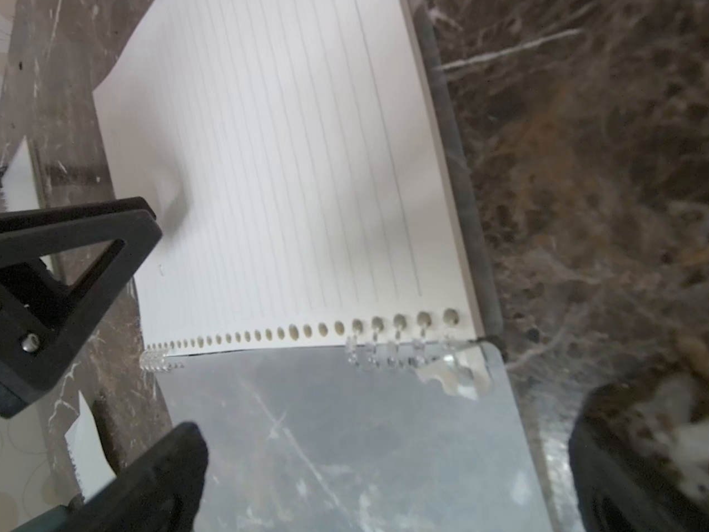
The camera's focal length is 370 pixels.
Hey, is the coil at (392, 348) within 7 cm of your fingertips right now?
yes

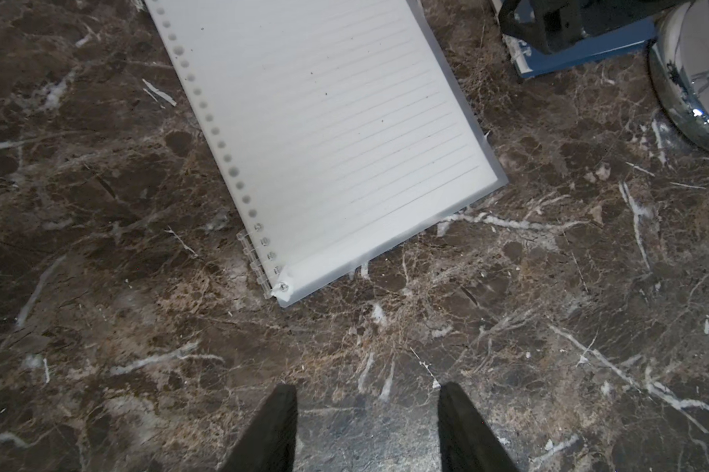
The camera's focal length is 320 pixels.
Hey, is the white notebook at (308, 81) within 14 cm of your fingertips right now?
no

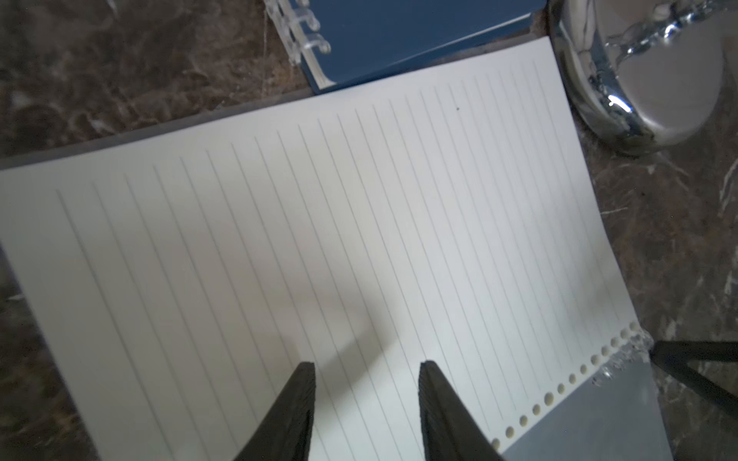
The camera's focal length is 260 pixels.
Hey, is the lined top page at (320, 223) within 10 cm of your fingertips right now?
yes

